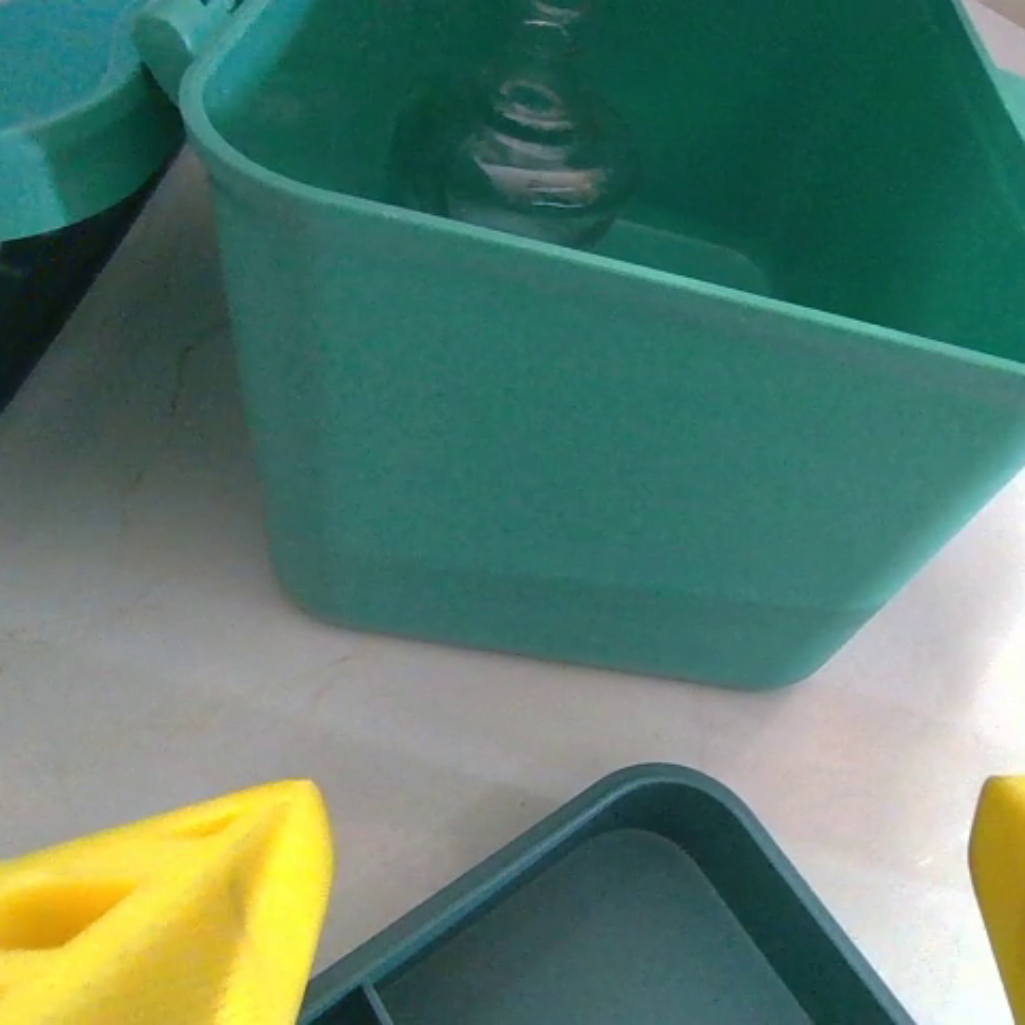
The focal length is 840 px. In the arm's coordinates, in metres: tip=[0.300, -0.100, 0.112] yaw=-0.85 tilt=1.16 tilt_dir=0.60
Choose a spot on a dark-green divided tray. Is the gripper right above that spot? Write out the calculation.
Dark-green divided tray: at (648, 906)
Going straight down, the gripper lands at: (526, 990)
Offset right in the image ≈ 0.025 m
Offset up in the image ≈ 0.018 m
Image right, in the arm's axes = (cos(yaw), sin(yaw)) = (cos(-0.85), sin(-0.85)) = (0.660, -0.751)
Image up, in the arm's axes = (-sin(yaw), cos(yaw)) = (0.751, 0.660)
Move = offset right * image right + offset up * image up = 0.025 * (0.660, -0.751) + 0.018 * (0.751, 0.660) = (0.030, -0.007) m
Goal = tip + move = (0.300, -0.100) + (0.030, -0.007) = (0.330, -0.107) m
Distance to move = sqrt(0.030^2 + (-0.007)^2) = 0.031 m
Lined up (within 0.02 m)? 0.031 >= 0.02, so no
